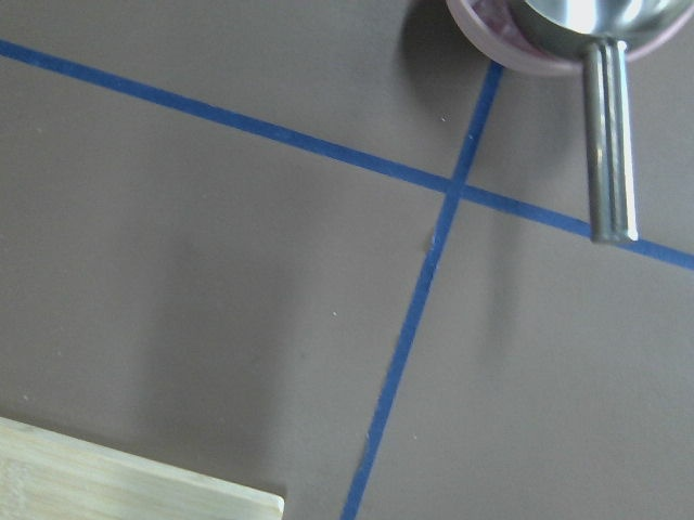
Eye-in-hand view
Prompt: From the camera, how far is the point at column 40, row 126?
Response: 33.1 centimetres

Prompt: Measure how far the point at column 235, row 399 and the point at column 116, row 469 are from each other.
Response: 8.8 centimetres

Prompt: From this vantage point, how far off is the point at column 356, row 206?
Response: 34.0 centimetres

Prompt: For the log: distance between the point at column 288, row 230 and the point at column 40, row 126?
Response: 17.8 centimetres

Prompt: Estimate how far from the lens the point at column 116, row 469 is.
Response: 33.0 centimetres

Prompt: Give me the direct distance from the point at column 356, row 206 to the point at column 209, row 196.
Response: 9.9 centimetres

